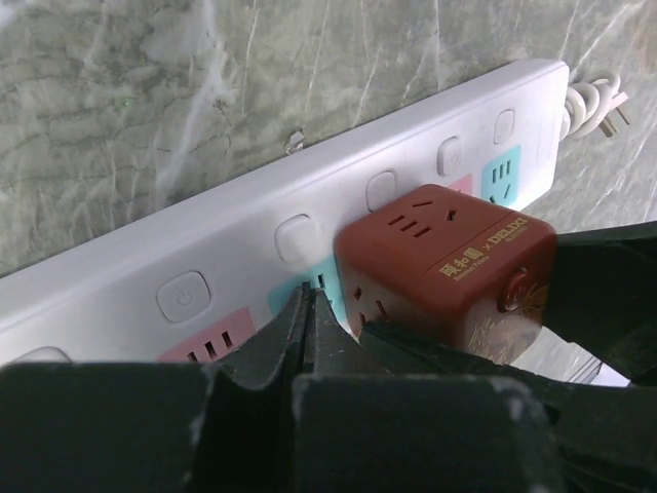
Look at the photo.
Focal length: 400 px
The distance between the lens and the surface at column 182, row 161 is 13.7 centimeters.
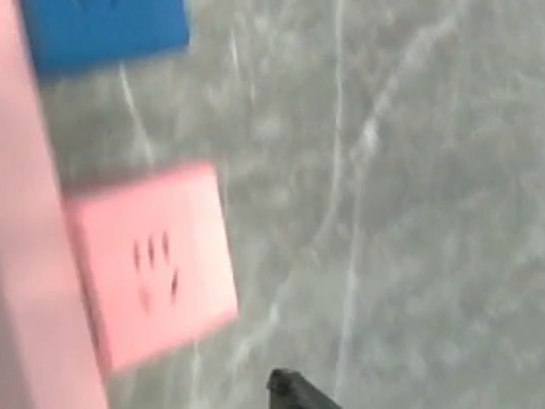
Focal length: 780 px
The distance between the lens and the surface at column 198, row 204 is 27.1 centimeters.
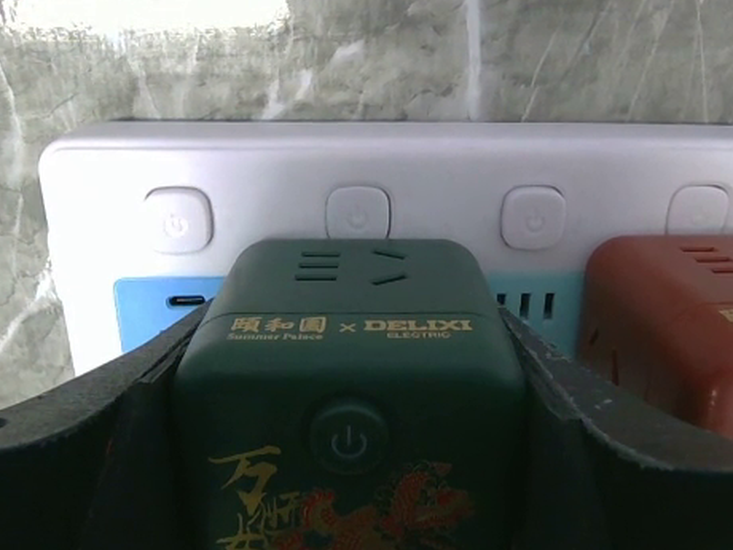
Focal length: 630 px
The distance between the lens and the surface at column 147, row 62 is 16.0 centimeters.
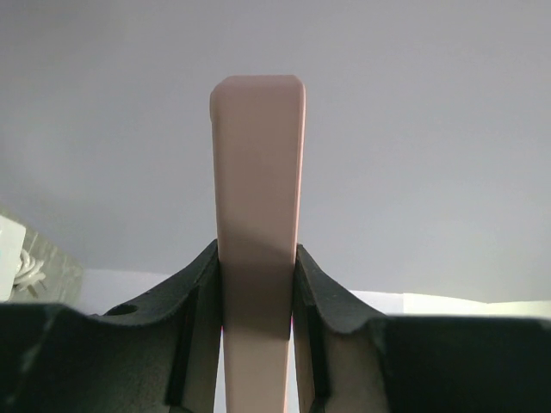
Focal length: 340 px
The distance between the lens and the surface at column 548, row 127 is 24.8 centimeters.
